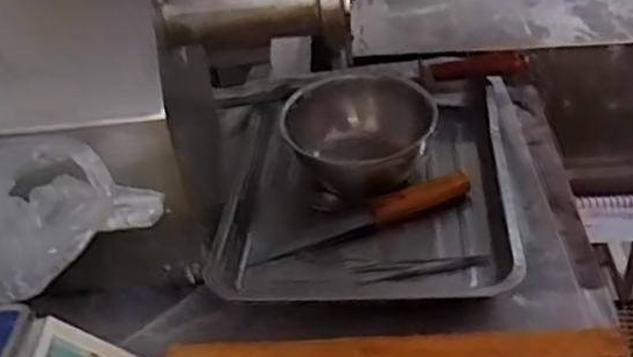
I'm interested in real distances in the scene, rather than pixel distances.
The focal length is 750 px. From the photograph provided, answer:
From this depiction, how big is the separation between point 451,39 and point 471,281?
0.482 meters

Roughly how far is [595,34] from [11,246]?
82.5cm

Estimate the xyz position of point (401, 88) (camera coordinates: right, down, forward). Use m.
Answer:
(0.098, -0.103, 0.862)

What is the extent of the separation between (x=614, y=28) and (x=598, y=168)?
276mm

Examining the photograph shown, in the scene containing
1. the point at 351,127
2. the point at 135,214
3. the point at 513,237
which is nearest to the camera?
the point at 135,214

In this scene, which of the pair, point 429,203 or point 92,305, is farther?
point 429,203

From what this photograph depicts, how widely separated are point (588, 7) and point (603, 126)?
0.711ft

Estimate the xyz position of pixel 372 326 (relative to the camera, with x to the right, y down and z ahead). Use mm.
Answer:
(50, 132, 666)

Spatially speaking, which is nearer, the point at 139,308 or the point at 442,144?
the point at 139,308

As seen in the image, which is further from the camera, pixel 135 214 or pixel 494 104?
pixel 494 104

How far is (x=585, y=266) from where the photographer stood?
0.725m

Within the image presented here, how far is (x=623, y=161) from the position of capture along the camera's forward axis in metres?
1.236

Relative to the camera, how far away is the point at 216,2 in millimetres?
615

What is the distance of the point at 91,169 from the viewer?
506 mm

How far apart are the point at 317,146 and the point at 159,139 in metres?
0.327

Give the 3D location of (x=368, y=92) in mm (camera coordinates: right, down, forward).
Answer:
(59, -96, 849)

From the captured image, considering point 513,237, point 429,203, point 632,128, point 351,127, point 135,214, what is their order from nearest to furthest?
point 135,214 → point 513,237 → point 429,203 → point 351,127 → point 632,128

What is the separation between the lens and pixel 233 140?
93.7cm

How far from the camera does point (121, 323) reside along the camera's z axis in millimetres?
719

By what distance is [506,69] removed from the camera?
38.12 inches

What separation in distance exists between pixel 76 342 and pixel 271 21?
0.303m

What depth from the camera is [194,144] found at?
92.5cm

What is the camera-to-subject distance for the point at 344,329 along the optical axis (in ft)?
2.198
